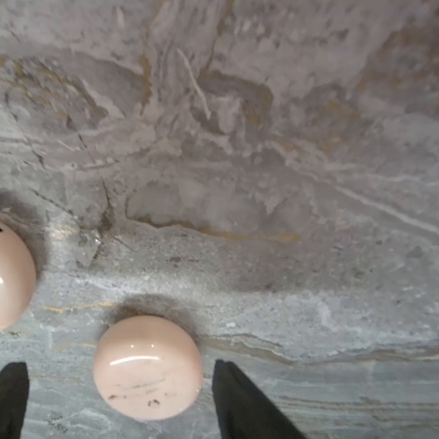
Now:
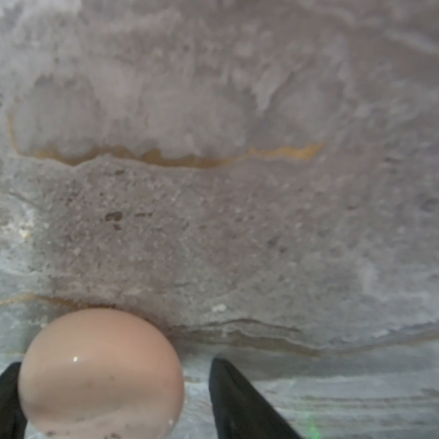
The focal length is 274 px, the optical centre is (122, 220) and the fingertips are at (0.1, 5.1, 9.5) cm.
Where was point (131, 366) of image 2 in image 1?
[173, 355]
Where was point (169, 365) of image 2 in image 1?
[195, 360]
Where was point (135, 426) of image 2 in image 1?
[170, 395]
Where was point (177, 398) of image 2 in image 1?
[198, 383]
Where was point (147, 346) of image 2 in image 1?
[182, 345]
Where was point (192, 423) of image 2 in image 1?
[199, 412]
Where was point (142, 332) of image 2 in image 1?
[179, 335]
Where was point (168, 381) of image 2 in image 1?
[195, 369]
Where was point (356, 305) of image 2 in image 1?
[318, 332]
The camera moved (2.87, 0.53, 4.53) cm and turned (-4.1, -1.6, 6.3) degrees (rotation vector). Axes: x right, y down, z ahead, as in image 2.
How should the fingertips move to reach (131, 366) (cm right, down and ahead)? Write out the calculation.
In image 1: (173, 355)
Lens distortion: small
Without the rotation = (173, 355) rotated by (4.1, 1.6, -6.3) degrees = (192, 326)
Parallax in x = 192 - 131 = 61 px
Pixels from centre = 192 - 122 = 70 px
Depth = (focal length * move right - pixels from centre * move ahead) / parallax = (274 * 2.87 - 70 * 4.53) / 61 = (786.38 - 317.1) / 61 = 469.28 / 61 = 7.7 cm
Right of the camera ~ 0.2 cm
Down from the camera ~ 3.8 cm
Offset = (right, down, depth) - fingertips = (0.2, 3.8, 7.7) - (0.1, 5.1, 9.5) = (0.1, -1.3, -1.8) cm
Would the fingertips close on that exact spot? no
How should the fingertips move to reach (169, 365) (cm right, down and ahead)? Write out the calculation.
In image 1: (195, 360)
Lens distortion: small
Without the rotation = (195, 360) rotated by (4.1, 1.6, -6.3) degrees = (214, 328)
Parallax in x = 214 - 169 = 45 px
Pixels from centre = 214 - 122 = 92 px
Depth = (focal length * move right - pixels from centre * move ahead) / parallax = (274 * 2.87 - 92 * 4.53) / 45 = (786.38 - 416.76) / 45 = 369.62 / 45 = 8.2 cm
Right of the camera ~ 1.4 cm
Down from the camera ~ 4.1 cm
Offset = (right, down, depth) - fingertips = (1.4, 4.1, 8.2) - (0.1, 5.1, 9.5) = (1.3, -1.0, -1.3) cm
Would the fingertips close on that exact spot? maybe
